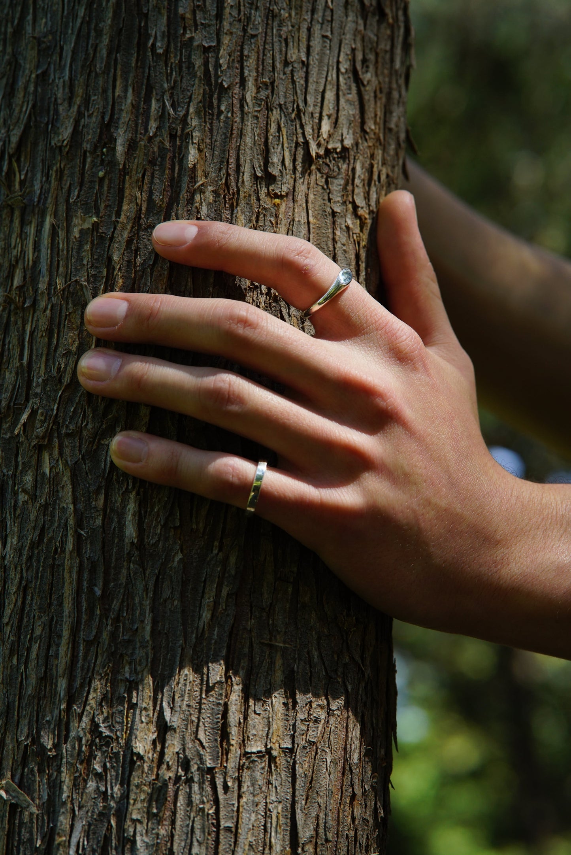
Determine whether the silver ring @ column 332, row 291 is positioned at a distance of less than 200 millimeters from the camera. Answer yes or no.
no

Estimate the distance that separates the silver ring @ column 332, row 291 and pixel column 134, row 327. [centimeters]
6.3 centimeters

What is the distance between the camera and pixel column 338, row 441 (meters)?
0.246 meters

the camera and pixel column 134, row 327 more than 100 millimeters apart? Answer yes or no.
yes

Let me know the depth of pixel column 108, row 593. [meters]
0.253 meters

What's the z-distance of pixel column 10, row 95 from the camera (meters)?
0.279 meters

